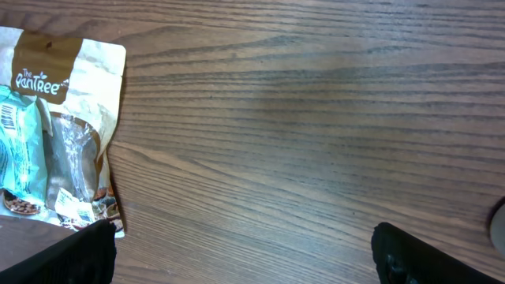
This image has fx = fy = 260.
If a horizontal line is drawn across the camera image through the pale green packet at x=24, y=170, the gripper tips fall below it.
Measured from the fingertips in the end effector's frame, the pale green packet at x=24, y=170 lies 239 mm left, 68 mm down and 156 mm forward.
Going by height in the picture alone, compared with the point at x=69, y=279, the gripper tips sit higher.
